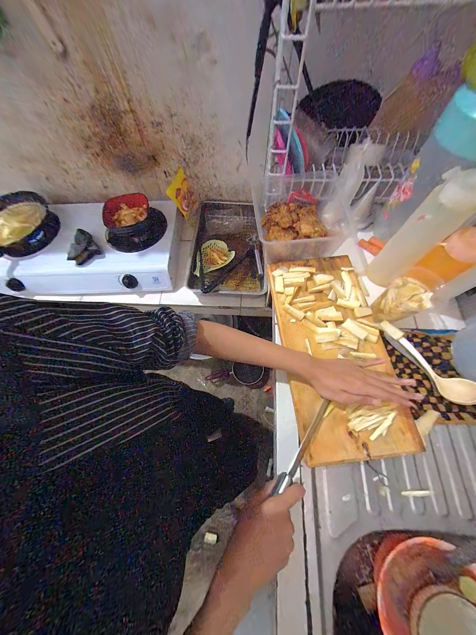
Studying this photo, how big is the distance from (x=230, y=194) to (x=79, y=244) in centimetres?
58.7

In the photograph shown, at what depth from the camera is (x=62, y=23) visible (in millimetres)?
399

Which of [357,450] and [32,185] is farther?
[32,185]

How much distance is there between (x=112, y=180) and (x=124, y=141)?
0.167 meters

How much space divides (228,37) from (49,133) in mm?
594

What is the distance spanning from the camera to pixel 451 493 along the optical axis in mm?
327

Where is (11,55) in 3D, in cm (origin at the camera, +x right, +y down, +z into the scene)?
(-54.3, -62.6, 48.2)

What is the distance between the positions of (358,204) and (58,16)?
28.58 inches

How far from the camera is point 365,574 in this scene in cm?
37.5

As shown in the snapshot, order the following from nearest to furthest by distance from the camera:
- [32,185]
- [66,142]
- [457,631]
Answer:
[457,631] < [66,142] < [32,185]

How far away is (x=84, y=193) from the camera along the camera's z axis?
0.815m

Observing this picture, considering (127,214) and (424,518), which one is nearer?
(424,518)

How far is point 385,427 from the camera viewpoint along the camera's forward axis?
33.5cm

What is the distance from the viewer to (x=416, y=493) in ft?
1.074

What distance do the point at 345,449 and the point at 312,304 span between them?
0.262 metres

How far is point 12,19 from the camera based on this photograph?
419 millimetres

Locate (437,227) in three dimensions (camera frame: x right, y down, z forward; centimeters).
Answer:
(32.5, -14.7, 32.8)

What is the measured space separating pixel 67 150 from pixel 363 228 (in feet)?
3.141

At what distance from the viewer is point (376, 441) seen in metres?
0.331

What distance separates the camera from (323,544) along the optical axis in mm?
312

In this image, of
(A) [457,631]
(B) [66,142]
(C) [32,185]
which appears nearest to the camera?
(A) [457,631]

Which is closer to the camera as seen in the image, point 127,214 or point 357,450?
point 357,450

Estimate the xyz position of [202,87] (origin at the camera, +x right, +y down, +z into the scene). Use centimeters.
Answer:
(-9.7, -62.1, 54.6)
